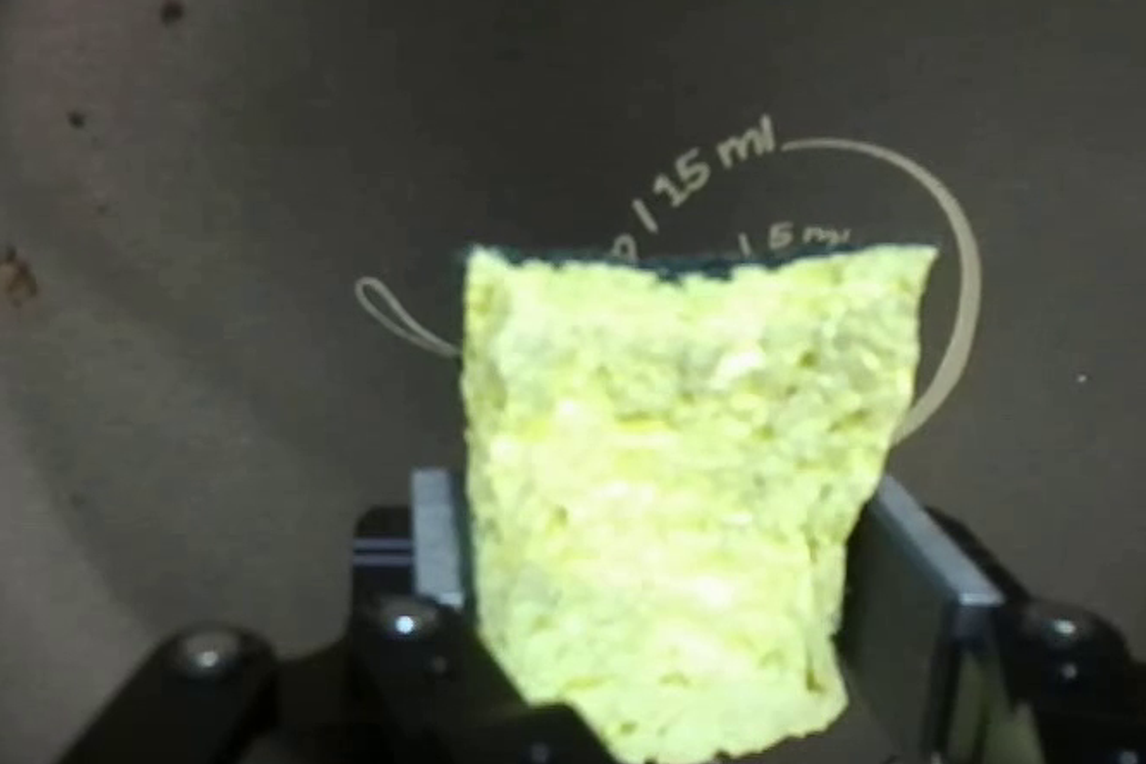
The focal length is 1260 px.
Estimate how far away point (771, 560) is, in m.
0.152
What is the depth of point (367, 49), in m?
0.168
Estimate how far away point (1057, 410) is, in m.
0.200
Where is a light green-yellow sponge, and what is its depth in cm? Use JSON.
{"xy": [687, 401], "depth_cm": 14.6}
